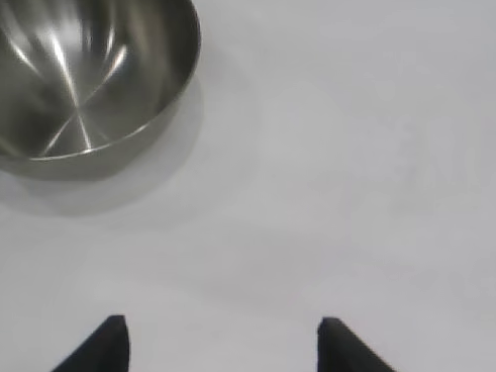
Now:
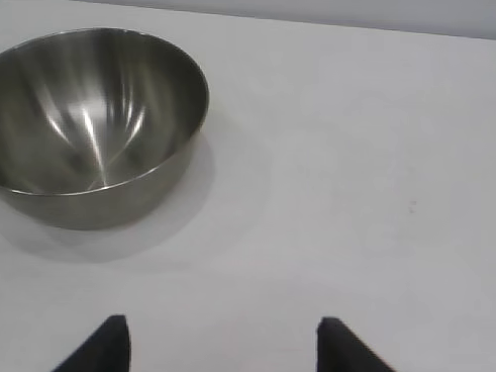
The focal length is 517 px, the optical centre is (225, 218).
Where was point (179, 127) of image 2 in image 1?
[165, 64]
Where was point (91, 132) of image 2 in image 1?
[63, 62]
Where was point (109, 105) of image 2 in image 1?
[86, 30]
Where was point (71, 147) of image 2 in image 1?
[39, 77]
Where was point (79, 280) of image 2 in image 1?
[55, 239]
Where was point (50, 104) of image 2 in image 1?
[13, 27]
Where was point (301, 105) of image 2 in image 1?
[302, 37]
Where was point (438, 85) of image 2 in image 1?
[455, 20]
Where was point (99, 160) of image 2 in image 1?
[73, 94]
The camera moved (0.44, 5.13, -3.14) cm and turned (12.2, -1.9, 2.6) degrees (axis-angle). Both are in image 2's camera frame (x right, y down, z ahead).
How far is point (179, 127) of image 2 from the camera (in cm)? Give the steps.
Match in image 1: (165, 64)
Lens distortion: small
Without the rotation = (165, 64) rotated by (-12.2, 1.9, -2.6) degrees = (180, 181)
Shift in y = 181 - 127 = 54 px
Pixels from centre = 181 - 218 = -37 px
Depth = (focal length · move down - pixels from centre · move ahead) / shift = (517 · 5.13 - (-37) · (-3.14)) / 54 = (2652.21 - 116.18) / 54 = 2536.03 / 54 = 47.0 cm
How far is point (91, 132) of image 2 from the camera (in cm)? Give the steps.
Match in image 1: (63, 62)
Lens distortion: small
Without the rotation = (63, 62) rotated by (-12.2, 1.9, -2.6) degrees = (83, 184)
Shift in y = 184 - 132 = 52 px
Pixels from centre = 184 - 218 = -34 px
Depth = (focal length · move down - pixels from centre · move ahead) / shift = (517 · 5.13 - (-34) · (-3.14)) / 52 = (2652.21 - 106.76) / 52 = 2545.45 / 52 = 49.0 cm
